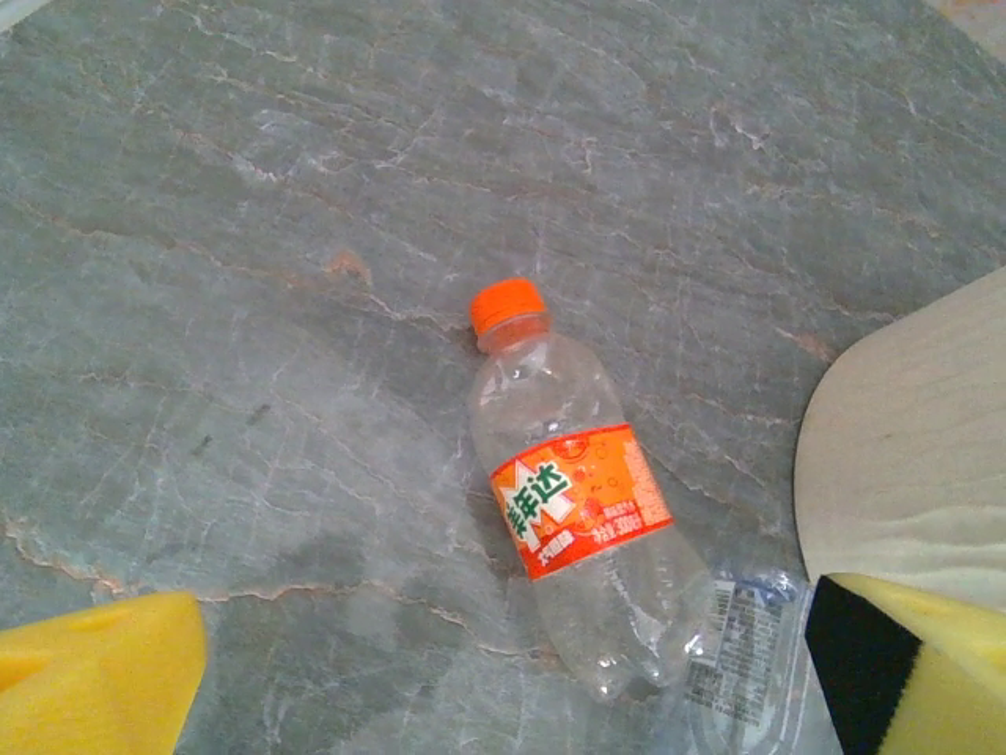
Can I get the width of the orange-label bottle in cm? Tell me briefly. About 5.5 centimeters across.
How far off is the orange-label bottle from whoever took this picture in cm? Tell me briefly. Depth: 20.9 centimeters.
